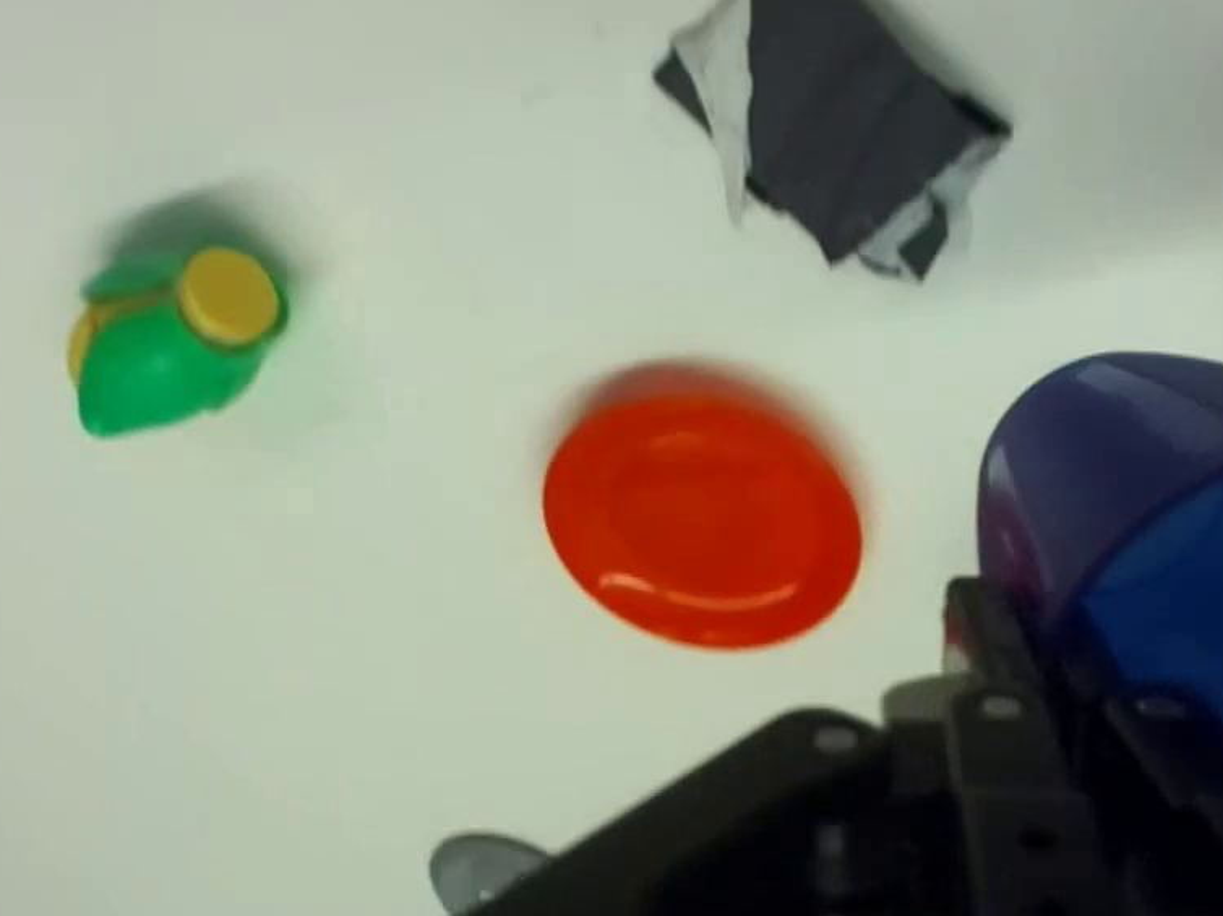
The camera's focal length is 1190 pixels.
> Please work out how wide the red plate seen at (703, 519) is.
3.8 inches
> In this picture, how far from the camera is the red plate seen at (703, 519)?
13.9 inches
